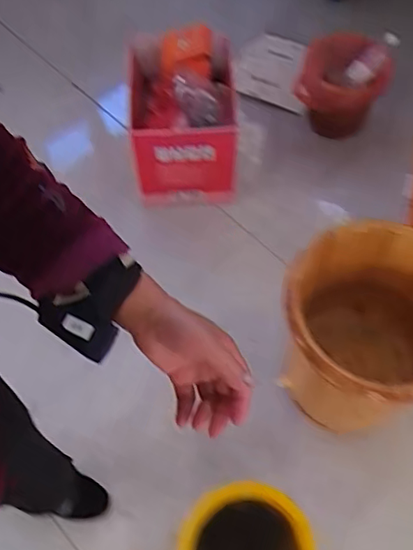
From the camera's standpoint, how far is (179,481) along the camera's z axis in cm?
115.4

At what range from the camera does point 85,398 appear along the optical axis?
118.9cm

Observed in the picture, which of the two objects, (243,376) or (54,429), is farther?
(54,429)

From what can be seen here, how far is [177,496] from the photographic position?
1.143m

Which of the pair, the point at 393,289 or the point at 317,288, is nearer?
the point at 393,289

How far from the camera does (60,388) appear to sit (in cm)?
118.9

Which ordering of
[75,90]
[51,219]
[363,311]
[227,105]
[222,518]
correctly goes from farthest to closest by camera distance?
1. [75,90]
2. [227,105]
3. [363,311]
4. [222,518]
5. [51,219]

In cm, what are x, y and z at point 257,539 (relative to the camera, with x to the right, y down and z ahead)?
(9.3, 48.6, 98.3)

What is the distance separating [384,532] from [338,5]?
1621 millimetres

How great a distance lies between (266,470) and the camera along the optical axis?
3.766ft

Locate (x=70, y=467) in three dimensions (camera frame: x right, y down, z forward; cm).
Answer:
(-28.8, 40.7, 114.9)

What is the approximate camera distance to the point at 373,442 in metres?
1.158

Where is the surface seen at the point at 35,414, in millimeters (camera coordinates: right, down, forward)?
(-367, 299, 1173)

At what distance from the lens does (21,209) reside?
45.9cm

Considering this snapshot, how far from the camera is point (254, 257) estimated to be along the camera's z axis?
1429mm

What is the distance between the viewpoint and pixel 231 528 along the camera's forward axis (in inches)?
39.52

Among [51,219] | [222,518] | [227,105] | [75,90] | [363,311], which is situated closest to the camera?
[51,219]

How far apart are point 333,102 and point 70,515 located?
124.1 centimetres

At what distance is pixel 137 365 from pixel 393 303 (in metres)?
0.554

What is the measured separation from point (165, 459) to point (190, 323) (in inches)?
30.51

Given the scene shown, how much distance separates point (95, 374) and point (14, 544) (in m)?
0.366

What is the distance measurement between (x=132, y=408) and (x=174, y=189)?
62.9 centimetres

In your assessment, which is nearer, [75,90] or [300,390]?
[300,390]
